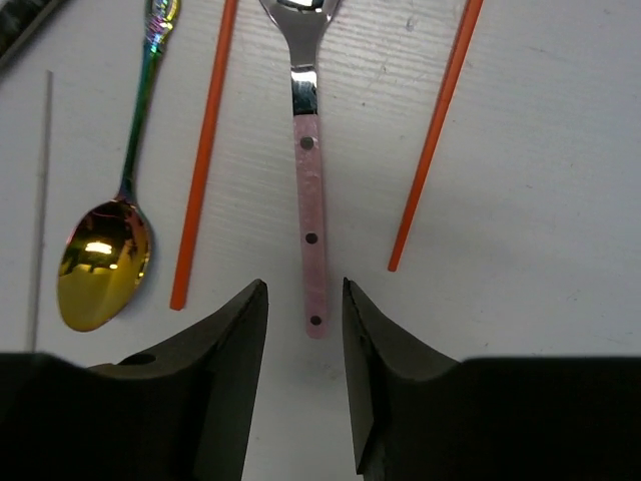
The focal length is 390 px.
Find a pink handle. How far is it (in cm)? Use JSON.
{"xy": [305, 124], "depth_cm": 18.0}
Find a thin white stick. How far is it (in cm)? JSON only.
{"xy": [43, 167], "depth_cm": 20.0}
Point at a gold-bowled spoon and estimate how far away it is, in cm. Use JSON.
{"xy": [107, 253], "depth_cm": 18.7}
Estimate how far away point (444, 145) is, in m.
0.186
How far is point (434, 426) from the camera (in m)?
0.042
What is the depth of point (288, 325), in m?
0.219
